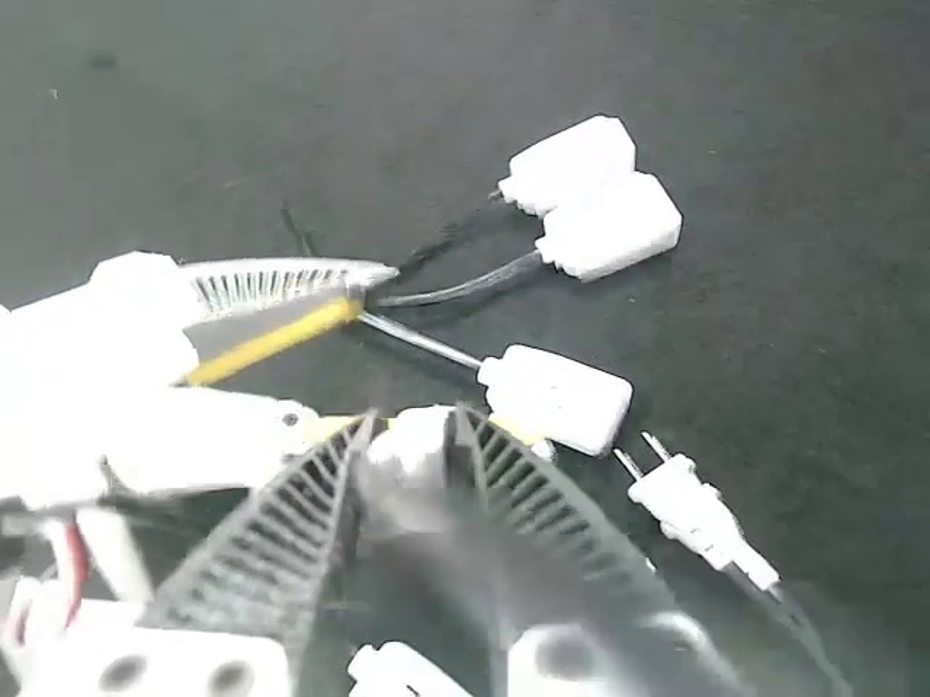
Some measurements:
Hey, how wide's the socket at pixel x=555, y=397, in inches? 1.3 inches
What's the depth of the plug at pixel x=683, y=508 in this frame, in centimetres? 23.3 centimetres
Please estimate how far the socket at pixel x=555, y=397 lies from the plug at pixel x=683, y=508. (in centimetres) 6.0 centimetres
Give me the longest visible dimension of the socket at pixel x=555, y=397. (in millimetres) 60 millimetres
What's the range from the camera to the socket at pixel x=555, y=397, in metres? 0.256 metres
